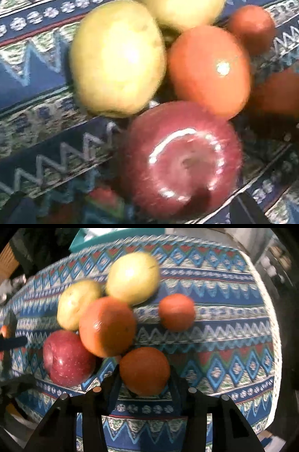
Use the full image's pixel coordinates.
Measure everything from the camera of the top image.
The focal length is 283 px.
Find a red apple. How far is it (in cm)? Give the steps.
Pixel: (181, 160)
Edges: (172, 101), (187, 217)
Size in the image = sqrt((187 - 172)^2 + (217 - 101)^2) = 117 px
True size: about 6.2 cm
Distance = focal length * true size / size in the image = 283 * 6.2 / 117 = 15.0 cm
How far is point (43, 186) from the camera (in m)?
0.169
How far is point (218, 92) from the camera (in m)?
0.166
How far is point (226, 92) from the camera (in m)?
0.167
